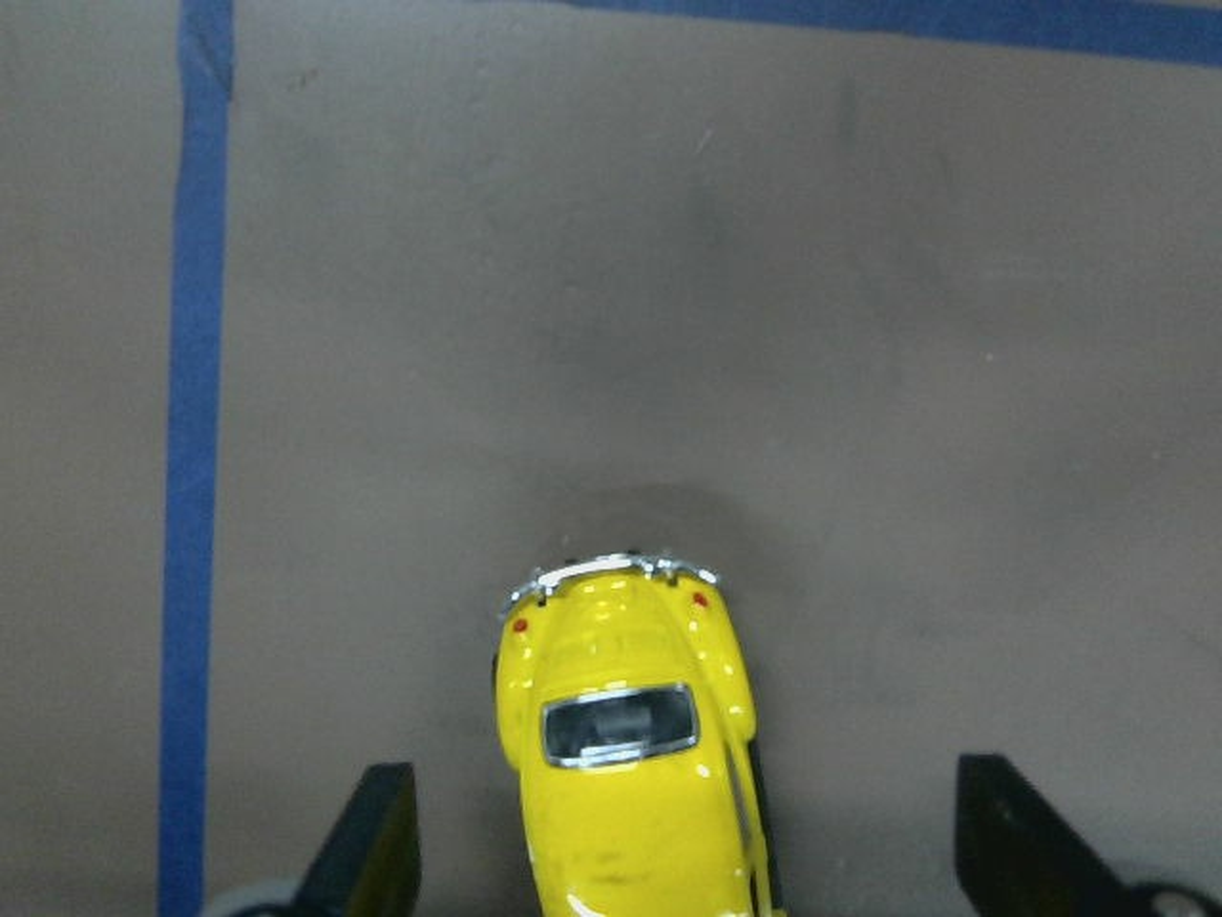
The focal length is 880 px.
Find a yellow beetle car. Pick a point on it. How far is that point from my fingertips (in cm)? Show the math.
Where the fingertips would meet: pixel (682, 784), depth ≈ 16.0 cm
Yellow beetle car: pixel (625, 707), depth ≈ 14.5 cm
Ahead = object depth − fingertip depth = 14.5 − 16.0 = -1.5 cm
Right of the fingertips ≈ -1.0 cm
Down from the fingertips ≈ -1.8 cm
Total distance = √(ahead² + right² + down²) = √((-1.5)² + (-1.0)² + (-1.8)²) = 2.5 cm
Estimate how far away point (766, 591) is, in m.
0.175
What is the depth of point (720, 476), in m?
0.173
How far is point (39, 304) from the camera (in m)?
0.175
